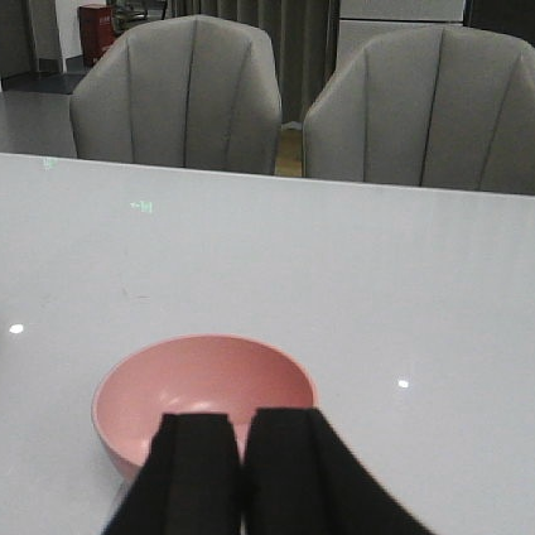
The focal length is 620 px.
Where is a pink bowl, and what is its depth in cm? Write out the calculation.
Position in the image: (203, 380)
Endpoints: (93, 422), (307, 374)
Apparent size = sqrt((307 - 93)**2 + (422 - 374)**2) = 219 px
Actual size ~ 13.7 cm
Distance = focal length * actual size / apparent size = 620 * 13.7 / 219 = 38.8 cm
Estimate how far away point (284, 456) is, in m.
0.104
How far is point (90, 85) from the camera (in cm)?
135.6
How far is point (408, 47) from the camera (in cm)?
122.7
